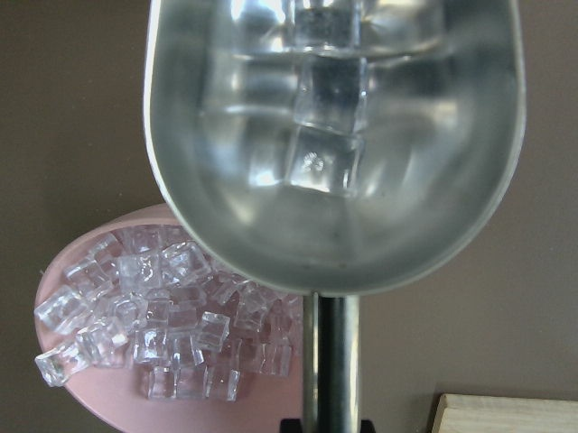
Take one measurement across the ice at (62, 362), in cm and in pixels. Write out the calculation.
True size ~ 2.1 cm
Edges: (54, 347), (70, 375)
Apparent size = sqrt((70 - 54)**2 + (375 - 347)**2) = 32 px
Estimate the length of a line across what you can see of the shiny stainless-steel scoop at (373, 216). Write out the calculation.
True size ~ 7.7 cm
Edges: (178, 216), (489, 216)
Apparent size = 489 - 178 = 311 px
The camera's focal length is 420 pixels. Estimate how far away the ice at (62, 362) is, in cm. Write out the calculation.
Distance from the camera = focal length * true size / apparent size = 420 * 2.1 / 32 = 27.6 cm
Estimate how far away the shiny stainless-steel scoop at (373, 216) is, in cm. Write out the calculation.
Distance from the camera = focal length * true size / apparent size = 420 * 7.7 / 311 = 10.4 cm
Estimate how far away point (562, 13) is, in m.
0.249
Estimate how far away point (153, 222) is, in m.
0.237
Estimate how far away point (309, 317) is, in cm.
9.2
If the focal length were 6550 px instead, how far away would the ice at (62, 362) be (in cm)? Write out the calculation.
Distance from the camera = focal length * true size / apparent size = 6550 * 2.1 / 32 = 429.8 cm
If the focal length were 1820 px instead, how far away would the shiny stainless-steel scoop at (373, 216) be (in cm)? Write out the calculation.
Distance from the camera = focal length * true size / apparent size = 1820 * 7.7 / 311 = 45.1 cm
